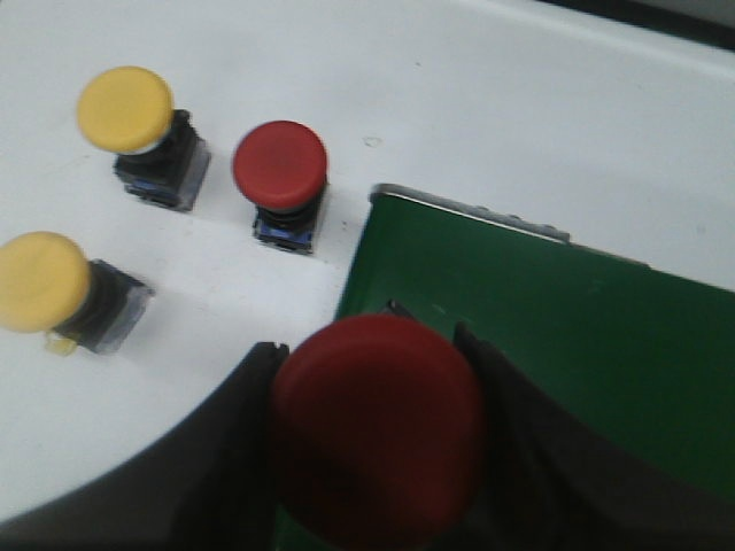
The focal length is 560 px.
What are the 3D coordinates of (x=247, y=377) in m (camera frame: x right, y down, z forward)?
(-0.022, 0.023, 0.103)

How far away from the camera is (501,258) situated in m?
0.220

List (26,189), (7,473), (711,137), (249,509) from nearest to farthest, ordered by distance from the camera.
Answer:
(249,509), (7,473), (26,189), (711,137)

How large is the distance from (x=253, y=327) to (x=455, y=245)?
0.380 feet

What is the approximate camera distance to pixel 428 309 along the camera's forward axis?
214mm

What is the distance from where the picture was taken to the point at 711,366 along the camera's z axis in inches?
8.34

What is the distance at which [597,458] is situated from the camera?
0.077m

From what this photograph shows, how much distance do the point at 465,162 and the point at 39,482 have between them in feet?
0.848

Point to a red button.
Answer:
[378, 426]

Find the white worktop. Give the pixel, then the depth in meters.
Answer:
(482,103), 0.317 meters

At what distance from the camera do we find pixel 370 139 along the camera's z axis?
309 millimetres

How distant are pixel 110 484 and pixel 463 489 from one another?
5.5 centimetres

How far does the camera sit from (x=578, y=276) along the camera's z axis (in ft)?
0.720

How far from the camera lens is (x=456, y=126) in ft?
1.025

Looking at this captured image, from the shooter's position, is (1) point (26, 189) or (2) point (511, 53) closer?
(1) point (26, 189)

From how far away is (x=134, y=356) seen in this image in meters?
0.275

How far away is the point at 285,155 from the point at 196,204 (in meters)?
0.092

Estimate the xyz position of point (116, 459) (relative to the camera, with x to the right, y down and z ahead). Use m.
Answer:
(-0.116, 0.097, 0.261)

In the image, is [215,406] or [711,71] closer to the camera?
[215,406]

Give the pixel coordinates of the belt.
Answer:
(551, 346)
